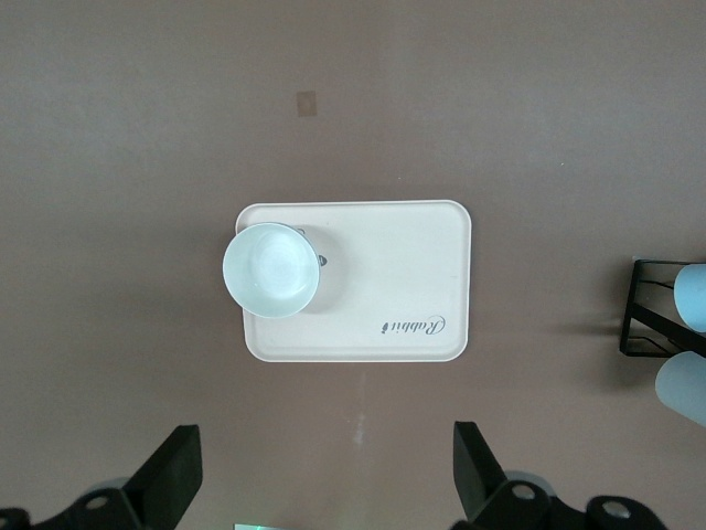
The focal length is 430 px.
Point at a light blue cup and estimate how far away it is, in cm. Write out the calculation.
Position in the image: (273, 264)
Endpoints: (225, 251), (316, 288)
Size in the image = √((316 − 225)² + (288 − 251)²) = 98 px
True size ≈ 12.1 cm
Distance from the camera = focal length × true size / size in the image = 430 × 12.1 / 98 = 53.1 cm
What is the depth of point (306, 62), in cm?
52.2
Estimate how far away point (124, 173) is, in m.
0.565
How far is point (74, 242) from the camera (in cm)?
59.1
